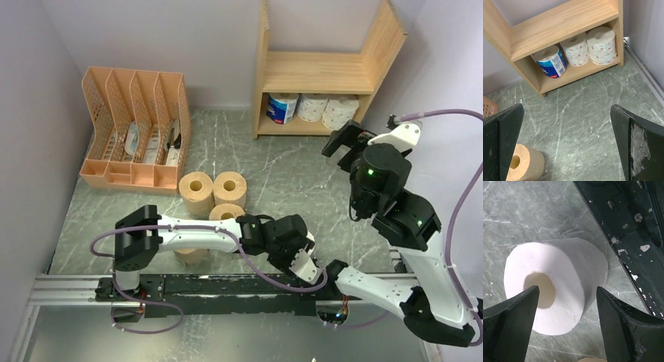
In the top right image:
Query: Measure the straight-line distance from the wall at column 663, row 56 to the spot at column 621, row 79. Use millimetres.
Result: That's roughly 181 millimetres.
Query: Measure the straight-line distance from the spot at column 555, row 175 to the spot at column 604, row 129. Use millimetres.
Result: That's roughly 238 millimetres.
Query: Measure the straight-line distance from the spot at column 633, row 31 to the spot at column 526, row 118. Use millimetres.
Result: That's roughly 640 millimetres.
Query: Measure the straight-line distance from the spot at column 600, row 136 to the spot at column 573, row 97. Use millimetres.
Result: That's roughly 210 millimetres.
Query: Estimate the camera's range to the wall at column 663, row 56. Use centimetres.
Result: 53.0 centimetres, roughly.
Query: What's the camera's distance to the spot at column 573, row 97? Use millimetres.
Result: About 668 millimetres.
